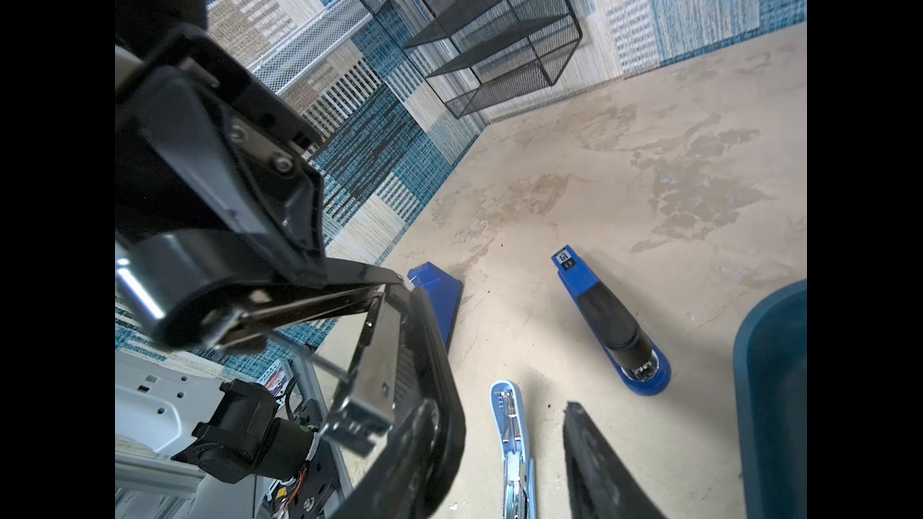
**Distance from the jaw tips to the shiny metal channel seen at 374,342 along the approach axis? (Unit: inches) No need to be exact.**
It's 1 inch.

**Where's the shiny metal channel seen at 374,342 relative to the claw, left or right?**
I'd say left.

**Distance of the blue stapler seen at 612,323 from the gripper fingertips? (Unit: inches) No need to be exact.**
Something like 6 inches.

